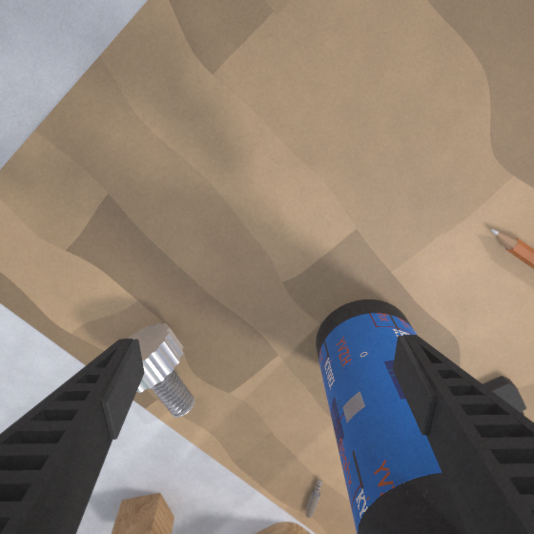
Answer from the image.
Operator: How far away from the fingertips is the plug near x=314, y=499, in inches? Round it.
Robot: 8 inches from the fingertips.
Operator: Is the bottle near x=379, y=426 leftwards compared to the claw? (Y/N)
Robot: N
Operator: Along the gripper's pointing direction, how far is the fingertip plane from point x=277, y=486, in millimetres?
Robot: That'd be 86 millimetres.
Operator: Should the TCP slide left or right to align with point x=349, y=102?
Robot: Easy: right.
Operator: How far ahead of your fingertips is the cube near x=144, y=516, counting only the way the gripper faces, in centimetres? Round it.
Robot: The cube near x=144, y=516: 7 centimetres.
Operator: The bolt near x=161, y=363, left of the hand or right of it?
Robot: Going by the photo, left.
